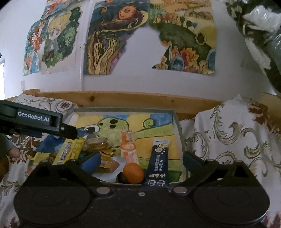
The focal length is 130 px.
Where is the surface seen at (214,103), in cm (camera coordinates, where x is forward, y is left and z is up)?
(37.5, -23.2, 5.6)

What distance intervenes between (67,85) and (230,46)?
2.314ft

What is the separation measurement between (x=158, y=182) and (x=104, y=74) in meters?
0.43

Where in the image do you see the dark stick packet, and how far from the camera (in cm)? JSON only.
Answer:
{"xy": [159, 163], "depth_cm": 23.2}

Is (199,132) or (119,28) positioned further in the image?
(119,28)

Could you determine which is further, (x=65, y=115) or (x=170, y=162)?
(x=65, y=115)

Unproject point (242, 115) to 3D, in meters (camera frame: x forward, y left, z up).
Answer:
(0.230, -0.225, 0.014)

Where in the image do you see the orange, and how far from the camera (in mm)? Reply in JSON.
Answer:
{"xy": [133, 172], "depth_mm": 194}

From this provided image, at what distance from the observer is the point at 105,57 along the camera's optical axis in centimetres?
45.4

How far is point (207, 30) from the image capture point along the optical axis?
0.36 meters

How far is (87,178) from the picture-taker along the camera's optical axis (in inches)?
2.58

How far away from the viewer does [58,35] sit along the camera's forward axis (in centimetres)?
44.6

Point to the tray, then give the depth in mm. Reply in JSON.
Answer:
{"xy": [177, 126], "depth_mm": 339}

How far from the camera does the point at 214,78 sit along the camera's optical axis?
41.2 cm

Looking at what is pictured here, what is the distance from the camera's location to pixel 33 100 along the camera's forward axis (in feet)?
1.15

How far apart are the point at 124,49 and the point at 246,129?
459mm

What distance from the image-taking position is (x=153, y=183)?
189 mm

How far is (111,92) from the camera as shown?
0.42 meters

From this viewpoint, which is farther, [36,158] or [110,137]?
[110,137]

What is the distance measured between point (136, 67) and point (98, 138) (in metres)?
0.30
